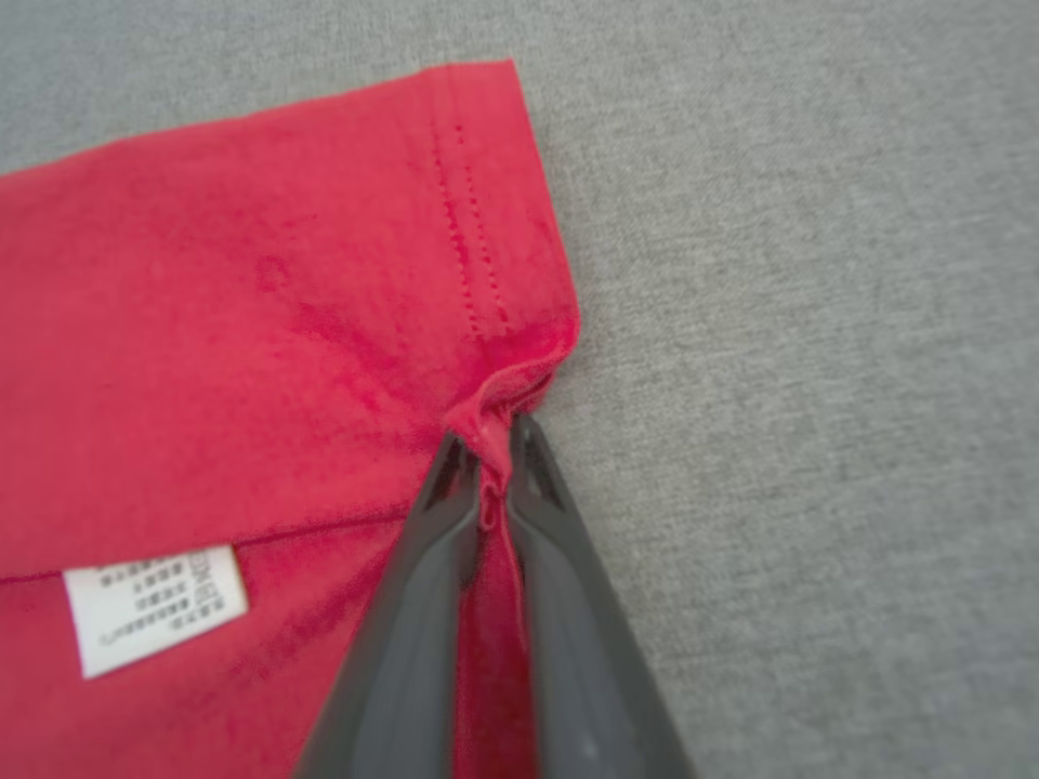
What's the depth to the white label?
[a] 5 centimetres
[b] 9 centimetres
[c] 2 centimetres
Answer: b
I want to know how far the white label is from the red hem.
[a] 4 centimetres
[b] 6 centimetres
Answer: b
